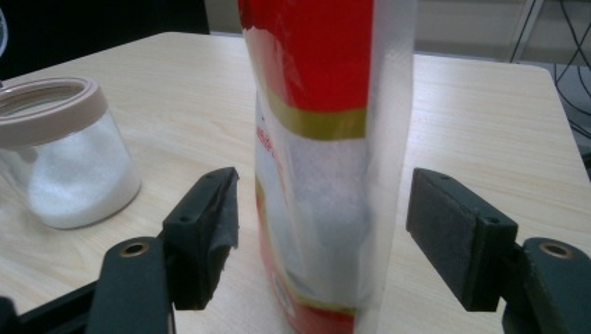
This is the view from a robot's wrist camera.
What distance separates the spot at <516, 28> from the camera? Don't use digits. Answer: one hundred two centimetres
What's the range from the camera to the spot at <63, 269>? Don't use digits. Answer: twenty centimetres
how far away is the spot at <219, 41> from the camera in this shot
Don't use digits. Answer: sixty-four centimetres
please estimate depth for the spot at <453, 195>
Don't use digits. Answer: eight centimetres
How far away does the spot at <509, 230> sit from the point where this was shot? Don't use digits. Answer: seven centimetres
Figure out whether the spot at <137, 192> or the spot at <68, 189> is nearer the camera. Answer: the spot at <68, 189>
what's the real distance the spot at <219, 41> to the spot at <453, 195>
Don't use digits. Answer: sixty-six centimetres
